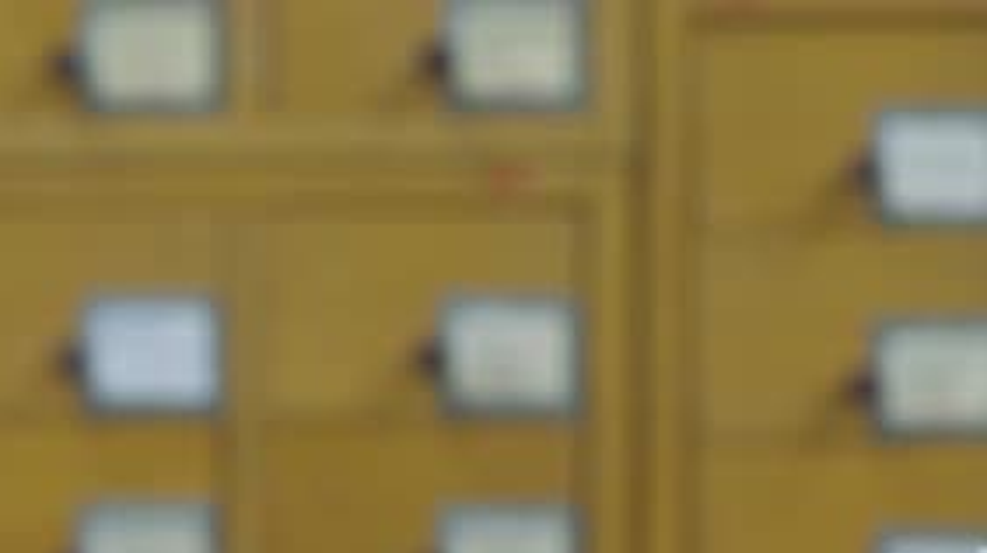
Q: Give the depth of the wooden drawer front seen at column 397, row 306 relative to the camera.
A: around 2.12m
Q: What's the range from the camera to pixel column 901, row 47?
A: around 2.13m
Q: What's the distance to pixel column 967, row 194 from the camera position?
A: around 2.14m
Q: How far does pixel column 540, row 127 lie from the point of view of this shot?
A: around 2.12m
Q: What's the z-distance of pixel column 1, row 33 from the camera?
A: around 2.13m
Q: Please determine how far apart pixel column 901, row 47 and the wooden drawer front seen at column 397, row 306 are.
A: around 0.27m
